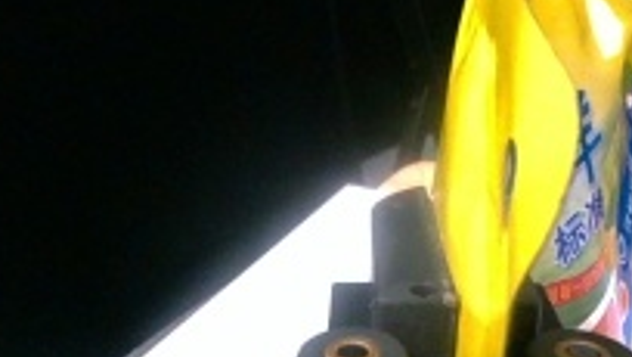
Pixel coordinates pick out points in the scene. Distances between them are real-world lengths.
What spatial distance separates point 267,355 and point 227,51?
2.567ft

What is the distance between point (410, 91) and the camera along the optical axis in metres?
1.491

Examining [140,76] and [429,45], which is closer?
[140,76]

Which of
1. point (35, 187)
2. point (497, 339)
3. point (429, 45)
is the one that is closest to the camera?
point (497, 339)

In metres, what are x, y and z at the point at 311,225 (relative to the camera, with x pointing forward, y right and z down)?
(0.512, -0.003, 0.036)

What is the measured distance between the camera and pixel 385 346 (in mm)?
74

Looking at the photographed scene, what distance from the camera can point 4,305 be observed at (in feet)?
3.200

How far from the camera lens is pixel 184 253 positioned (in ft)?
3.728

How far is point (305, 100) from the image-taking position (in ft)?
4.109

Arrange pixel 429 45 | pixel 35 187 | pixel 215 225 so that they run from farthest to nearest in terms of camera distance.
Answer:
pixel 429 45 → pixel 215 225 → pixel 35 187

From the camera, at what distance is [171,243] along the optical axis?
43.90 inches

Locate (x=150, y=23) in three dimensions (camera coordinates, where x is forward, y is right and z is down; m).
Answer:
(1.024, -0.242, -0.227)

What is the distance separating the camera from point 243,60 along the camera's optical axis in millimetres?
1136

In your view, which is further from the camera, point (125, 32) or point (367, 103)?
point (367, 103)

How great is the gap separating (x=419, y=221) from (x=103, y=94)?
966 millimetres

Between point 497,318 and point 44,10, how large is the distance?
0.967 meters

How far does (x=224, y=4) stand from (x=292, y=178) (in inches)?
13.39

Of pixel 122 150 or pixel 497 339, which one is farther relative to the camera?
pixel 122 150

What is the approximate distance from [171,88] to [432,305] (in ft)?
3.358

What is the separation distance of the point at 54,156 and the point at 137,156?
12.3 cm

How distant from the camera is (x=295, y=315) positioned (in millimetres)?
427

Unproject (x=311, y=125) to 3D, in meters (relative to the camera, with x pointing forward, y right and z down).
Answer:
(1.273, -0.006, -0.097)

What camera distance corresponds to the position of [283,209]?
1270 millimetres
